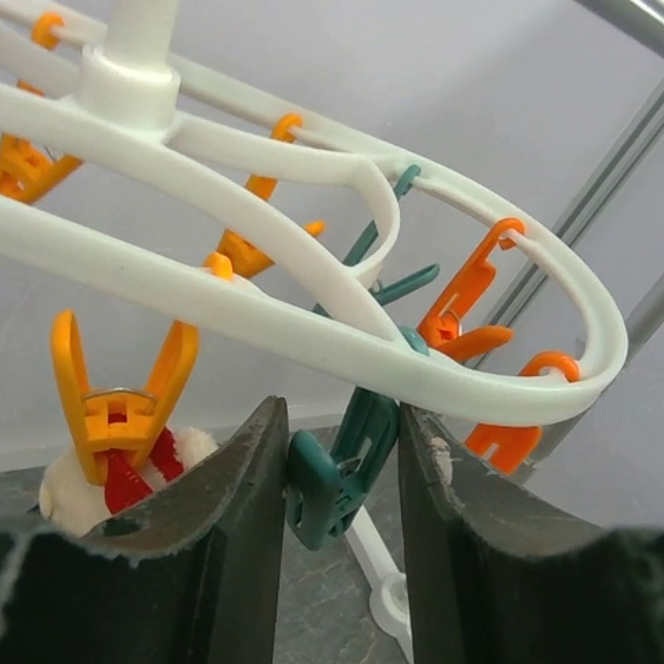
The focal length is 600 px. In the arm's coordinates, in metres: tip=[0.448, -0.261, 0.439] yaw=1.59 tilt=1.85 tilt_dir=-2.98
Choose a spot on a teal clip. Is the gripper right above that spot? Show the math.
Teal clip: pixel (331, 476)
Where the gripper would land: (343, 408)
Error right in the picture ≈ 0.001 m
Error up in the picture ≈ -0.018 m
Picture right, in the arm's axes = (cos(yaw), sin(yaw)) = (cos(1.59), sin(1.59)) = (-0.019, 1.000)
Picture up, in the arm's axes = (-sin(yaw), cos(yaw)) = (-1.000, -0.019)
Move = error right * picture right + error up * picture up = 0.001 * (-0.019, 1.000) + (-0.018) * (-1.000, -0.019) = (0.018, 0.001) m
New position = tip + move = (0.448, -0.261) + (0.018, 0.001) = (0.466, -0.260) m
Distance to move = sqrt(0.018^2 + 0.001^2) = 0.018 m
Lined up (within 0.02 m)? 0.018 < 0.02, so yes
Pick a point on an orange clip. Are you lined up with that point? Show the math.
Orange clip: pixel (515, 439)
Where the gripper would land: (343, 408)
Error right in the picture ≈ 0.042 m
Error up in the picture ≈ -0.005 m
Picture right, in the arm's axes = (cos(yaw), sin(yaw)) = (cos(1.59), sin(1.59)) = (-0.019, 1.000)
Picture up, in the arm's axes = (-sin(yaw), cos(yaw)) = (-1.000, -0.019)
Move = error right * picture right + error up * picture up = 0.042 * (-0.019, 1.000) + (-0.005) * (-1.000, -0.019) = (0.004, 0.042) m
New position = tip + move = (0.448, -0.261) + (0.004, 0.042) = (0.452, -0.219) m
Distance to move = sqrt(0.004^2 + 0.042^2) = 0.042 m
Lined up (within 0.02 m)? 0.042 >= 0.02, so no
